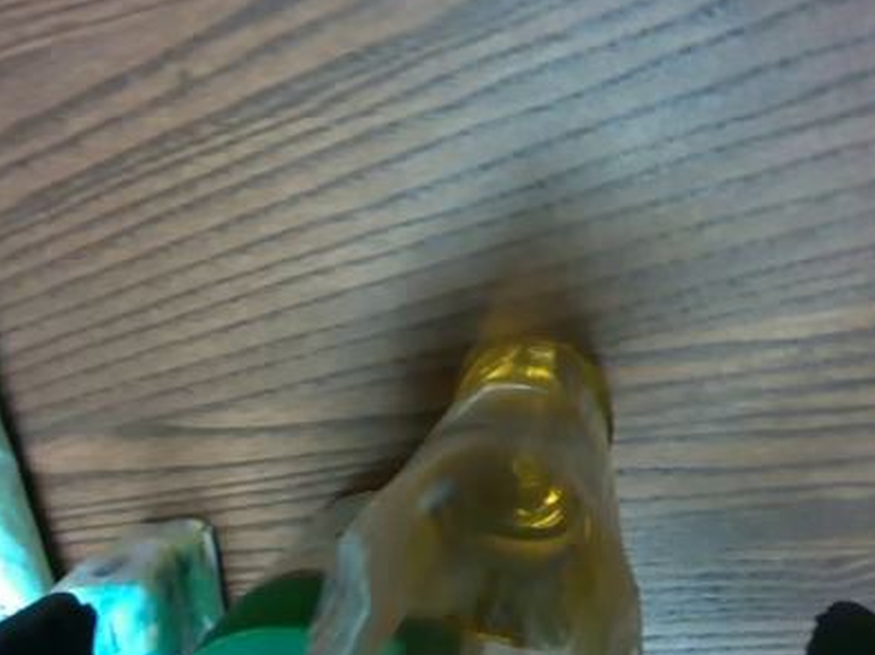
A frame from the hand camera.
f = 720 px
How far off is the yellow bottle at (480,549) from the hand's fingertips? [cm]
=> 1.4 cm
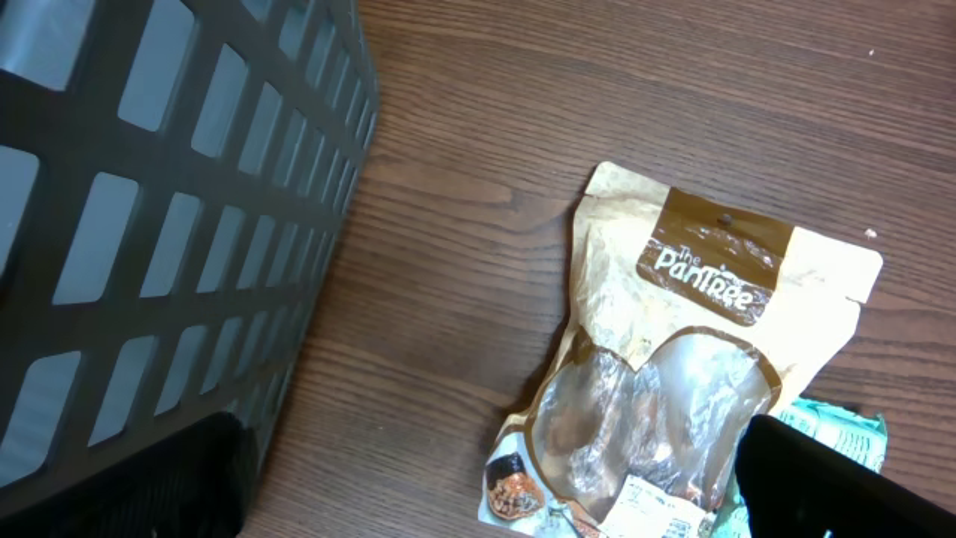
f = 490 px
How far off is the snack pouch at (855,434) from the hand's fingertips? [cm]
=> 27.1 cm
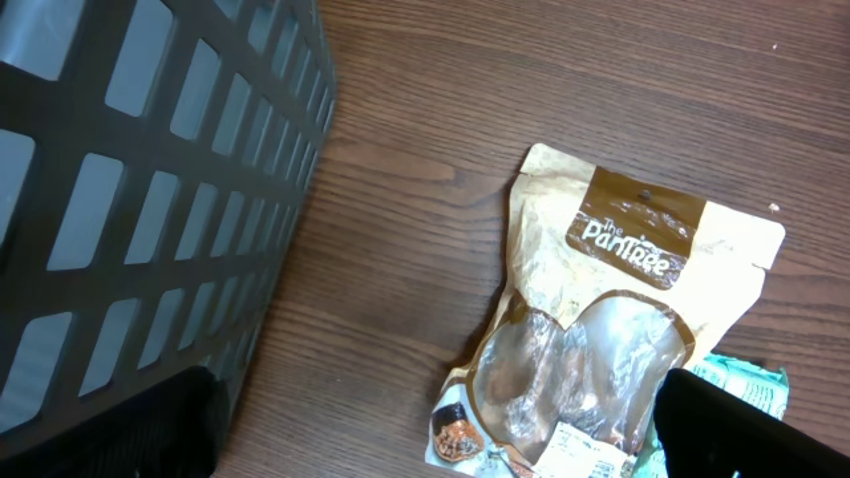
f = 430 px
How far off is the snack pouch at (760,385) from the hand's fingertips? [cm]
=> 27.1 cm
